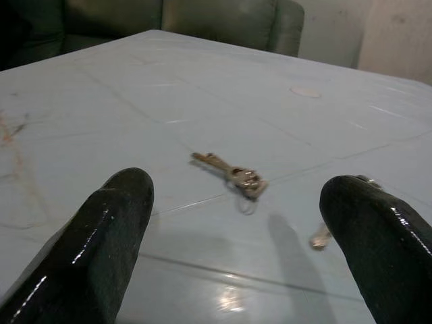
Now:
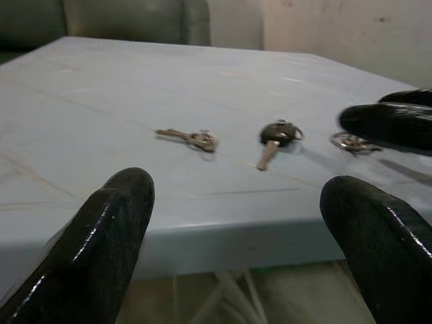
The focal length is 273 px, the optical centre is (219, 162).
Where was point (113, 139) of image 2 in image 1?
[141, 154]
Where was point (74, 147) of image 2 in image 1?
[93, 156]
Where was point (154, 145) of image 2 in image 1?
[184, 173]
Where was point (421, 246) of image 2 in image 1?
on the gripper
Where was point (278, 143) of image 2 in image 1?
hidden
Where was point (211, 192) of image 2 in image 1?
[231, 269]
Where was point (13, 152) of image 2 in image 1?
[28, 149]
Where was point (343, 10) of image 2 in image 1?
out of view
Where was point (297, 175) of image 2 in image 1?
hidden
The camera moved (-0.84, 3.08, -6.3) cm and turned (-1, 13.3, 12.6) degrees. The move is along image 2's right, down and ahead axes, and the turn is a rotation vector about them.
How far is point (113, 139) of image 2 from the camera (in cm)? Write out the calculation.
Same point in image 1: (141, 154)
Lens distortion: small
Corrected for the turn = (141, 154) rotated by (1, -13.3, -12.6) degrees = (66, 175)
Parallax in x = 66 − 113 = -47 px
Pixels from centre = 66 − 219 = -153 px
Depth = (focal length × move right − pixels from centre × move ahead) / parallax = (273 × (-0.84) − (-153) × (-6.3)) / (-47) = (-229.32 − 963.9) / (-47) = -1193.22 / (-47) = 25.4 cm
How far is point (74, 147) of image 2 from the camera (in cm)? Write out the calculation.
Same point in image 1: (93, 156)
Lens distortion: small
Corrected for the turn = (93, 156) rotated by (1, -13.3, -12.6) degrees = (7, 189)
Parallax in x = 7 − 74 = -67 px
Pixels from centre = 7 − 219 = -212 px
Depth = (focal length × move right − pixels from centre × move ahead) / parallax = (273 × (-0.84) − (-212) × (-6.3)) / (-67) = (-229.32 − 1335.6) / (-67) = -1564.92 / (-67) = 23.4 cm
